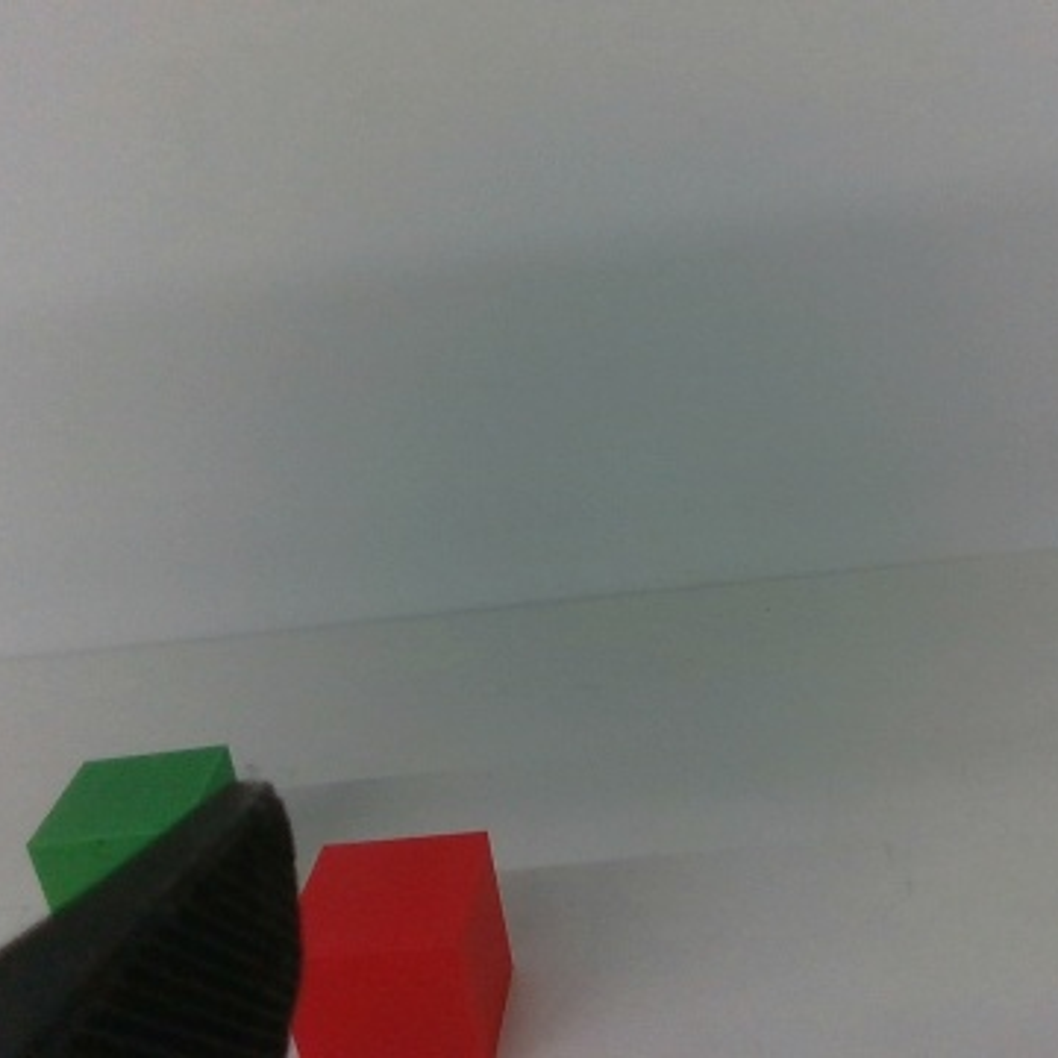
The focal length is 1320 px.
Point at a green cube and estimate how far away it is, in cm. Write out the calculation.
Position in the image: (130, 794)
Endpoints: (33, 866), (189, 750)
Size in the image = √((189 − 33)² + (866 − 750)²) = 194 px
Real size ≈ 6.2 cm
Depth = focal length × real size ÷ size in the image = 1320 × 6.2 ÷ 194 = 42.2 cm
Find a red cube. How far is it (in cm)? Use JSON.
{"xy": [404, 915], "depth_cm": 34.9}
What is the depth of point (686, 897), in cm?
43.0
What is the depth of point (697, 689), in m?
0.561
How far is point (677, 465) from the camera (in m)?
0.629
